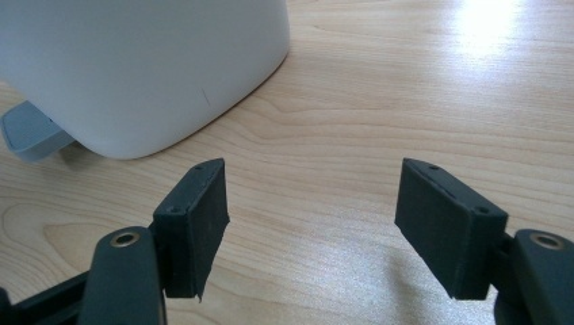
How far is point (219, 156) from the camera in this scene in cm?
17.8

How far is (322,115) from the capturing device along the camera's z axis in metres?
0.183

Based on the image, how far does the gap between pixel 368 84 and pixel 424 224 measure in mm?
129

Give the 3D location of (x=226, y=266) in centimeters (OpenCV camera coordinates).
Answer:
(-2.7, 4.7, 13.4)

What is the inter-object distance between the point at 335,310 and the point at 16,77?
0.179m

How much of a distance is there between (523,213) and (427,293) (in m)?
0.056

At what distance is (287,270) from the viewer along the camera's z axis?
0.127 m

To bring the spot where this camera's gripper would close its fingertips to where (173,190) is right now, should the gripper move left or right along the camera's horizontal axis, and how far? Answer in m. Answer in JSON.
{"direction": "left", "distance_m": 0.039}

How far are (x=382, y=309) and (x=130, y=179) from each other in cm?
15.7

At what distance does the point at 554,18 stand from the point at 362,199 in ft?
0.635

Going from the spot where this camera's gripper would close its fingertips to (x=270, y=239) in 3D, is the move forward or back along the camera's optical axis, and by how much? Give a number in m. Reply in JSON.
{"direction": "forward", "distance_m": 0.026}

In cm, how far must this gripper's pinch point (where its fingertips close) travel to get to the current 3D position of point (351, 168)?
4.9

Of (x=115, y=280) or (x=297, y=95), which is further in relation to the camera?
(x=297, y=95)

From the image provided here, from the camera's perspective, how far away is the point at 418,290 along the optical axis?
11.3 centimetres

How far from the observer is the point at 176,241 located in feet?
0.225

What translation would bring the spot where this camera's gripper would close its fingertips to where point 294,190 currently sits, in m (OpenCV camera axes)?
(-0.005, 0.006, 0.040)

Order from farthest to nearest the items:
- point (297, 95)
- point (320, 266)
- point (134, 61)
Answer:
point (297, 95) → point (134, 61) → point (320, 266)

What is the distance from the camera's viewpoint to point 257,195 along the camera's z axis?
0.155 metres

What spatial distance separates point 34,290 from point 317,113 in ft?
0.584

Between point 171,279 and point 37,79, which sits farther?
point 37,79

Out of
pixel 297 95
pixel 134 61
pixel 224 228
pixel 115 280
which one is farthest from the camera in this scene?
pixel 297 95

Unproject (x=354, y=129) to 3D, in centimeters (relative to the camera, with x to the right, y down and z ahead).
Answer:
(4.0, -2.0, 17.1)

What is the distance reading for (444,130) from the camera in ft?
0.517

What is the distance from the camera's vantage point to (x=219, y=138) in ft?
0.616

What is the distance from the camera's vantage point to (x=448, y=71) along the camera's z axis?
0.186 metres

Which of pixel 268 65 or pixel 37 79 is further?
pixel 268 65

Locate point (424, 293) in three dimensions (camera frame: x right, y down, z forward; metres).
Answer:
(0.053, 0.050, 0.112)
